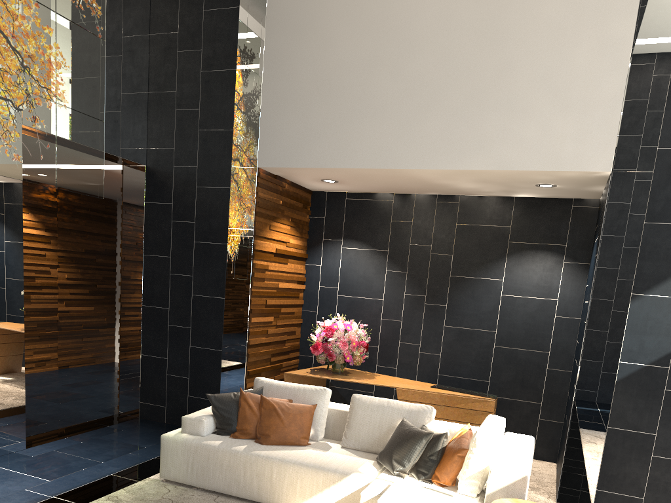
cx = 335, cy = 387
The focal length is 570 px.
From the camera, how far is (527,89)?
464 centimetres

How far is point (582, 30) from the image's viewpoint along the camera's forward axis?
4443 mm

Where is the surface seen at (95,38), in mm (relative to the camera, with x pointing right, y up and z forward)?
(-1750, 2539, 4118)

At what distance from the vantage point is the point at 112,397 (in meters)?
7.45

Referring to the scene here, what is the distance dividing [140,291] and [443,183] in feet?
11.4

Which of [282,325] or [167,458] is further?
[282,325]

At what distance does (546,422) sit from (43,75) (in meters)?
5.48

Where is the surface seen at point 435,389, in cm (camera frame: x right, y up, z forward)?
(104, -2, 587)

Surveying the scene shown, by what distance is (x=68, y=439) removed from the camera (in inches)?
219

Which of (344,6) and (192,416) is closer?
(192,416)

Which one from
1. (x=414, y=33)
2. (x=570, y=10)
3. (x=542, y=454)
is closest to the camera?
(x=570, y=10)

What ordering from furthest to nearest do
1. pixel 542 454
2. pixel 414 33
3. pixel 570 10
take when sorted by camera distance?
1. pixel 542 454
2. pixel 414 33
3. pixel 570 10

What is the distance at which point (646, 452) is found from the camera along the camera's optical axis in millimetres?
4692

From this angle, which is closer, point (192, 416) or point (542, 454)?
point (192, 416)

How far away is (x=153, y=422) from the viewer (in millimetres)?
6433

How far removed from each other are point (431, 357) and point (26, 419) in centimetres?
453

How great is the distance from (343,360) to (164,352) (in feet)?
6.64

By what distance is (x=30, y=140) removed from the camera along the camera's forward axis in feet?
12.3

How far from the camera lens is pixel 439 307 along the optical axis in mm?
6432

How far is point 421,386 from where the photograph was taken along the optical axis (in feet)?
19.5

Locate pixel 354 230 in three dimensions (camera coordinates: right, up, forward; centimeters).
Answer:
(22, 185, 667)

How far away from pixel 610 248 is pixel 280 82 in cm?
339

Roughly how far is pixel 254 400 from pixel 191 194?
8.65ft
